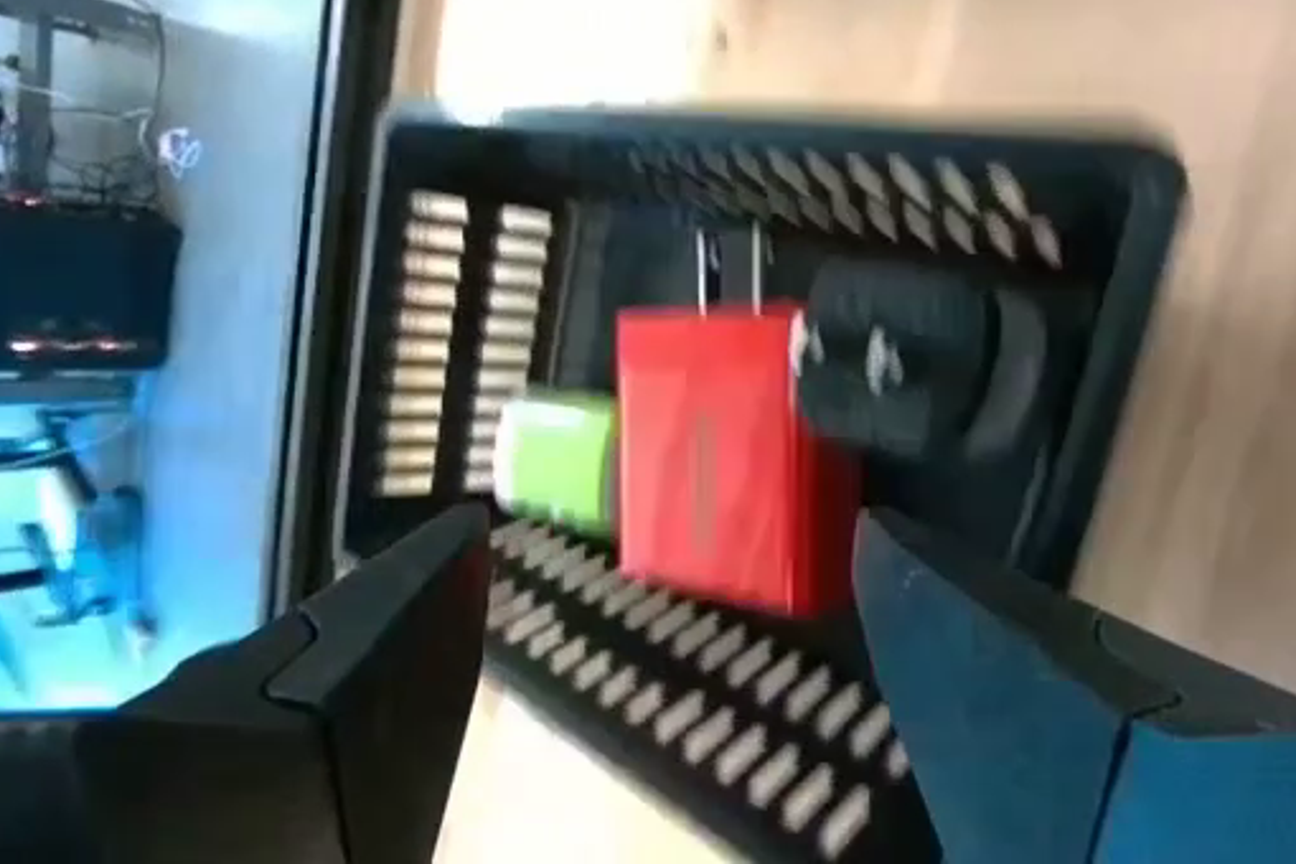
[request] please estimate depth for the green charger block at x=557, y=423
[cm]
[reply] 18.7 centimeters
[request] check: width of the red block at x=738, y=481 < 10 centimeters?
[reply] Yes
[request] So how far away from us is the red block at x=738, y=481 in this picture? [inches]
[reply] 5.9 inches
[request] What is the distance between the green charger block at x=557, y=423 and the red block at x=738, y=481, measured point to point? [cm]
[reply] 5.1 centimeters
